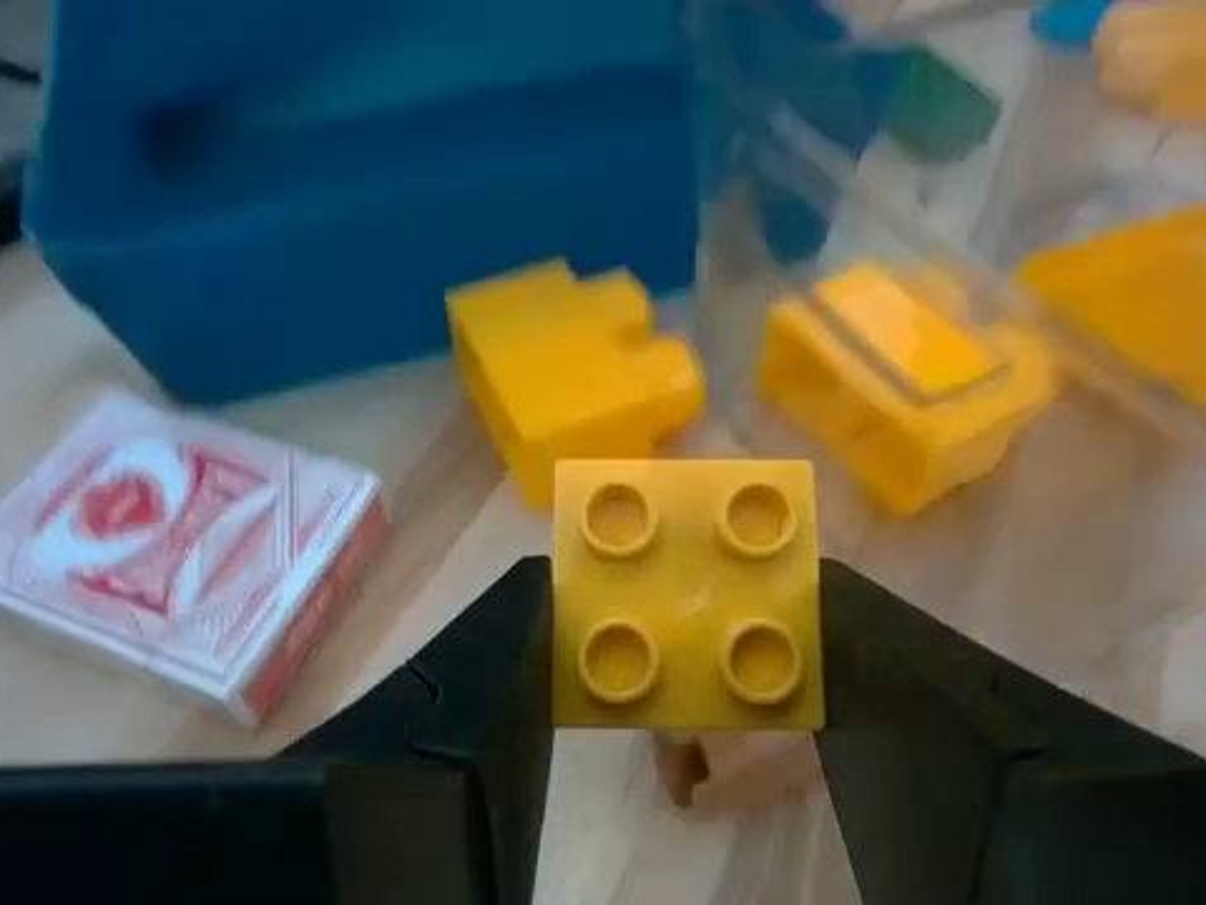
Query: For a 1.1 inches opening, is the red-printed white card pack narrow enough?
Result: no
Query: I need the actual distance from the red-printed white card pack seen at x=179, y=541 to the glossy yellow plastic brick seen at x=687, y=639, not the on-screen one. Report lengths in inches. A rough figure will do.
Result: 6
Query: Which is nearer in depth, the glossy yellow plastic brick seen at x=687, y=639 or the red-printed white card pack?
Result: glossy yellow plastic brick
